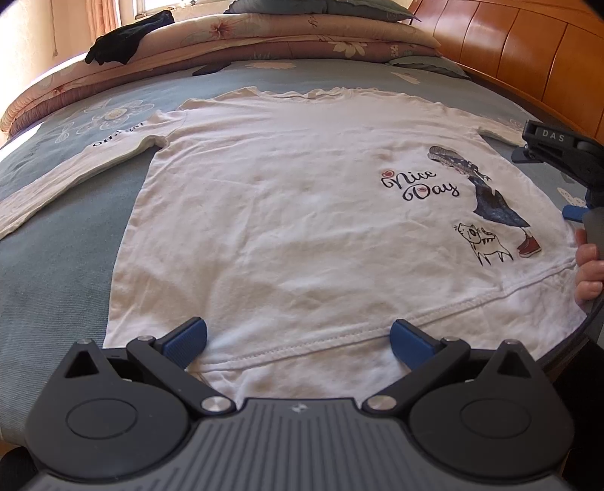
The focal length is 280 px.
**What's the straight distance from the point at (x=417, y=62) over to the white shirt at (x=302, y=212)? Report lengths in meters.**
Estimated: 1.126 meters.

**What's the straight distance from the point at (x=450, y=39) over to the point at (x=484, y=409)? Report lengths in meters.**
Estimated: 1.601 meters.

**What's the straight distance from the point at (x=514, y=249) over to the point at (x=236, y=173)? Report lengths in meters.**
Estimated: 0.264 meters.

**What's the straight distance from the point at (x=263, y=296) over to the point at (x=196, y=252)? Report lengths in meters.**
Estimated: 0.058 meters.

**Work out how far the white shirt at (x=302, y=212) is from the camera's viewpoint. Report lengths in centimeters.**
It's 21.4 centimeters away.

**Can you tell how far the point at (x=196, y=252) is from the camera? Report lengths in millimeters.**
Close to 182 millimeters.

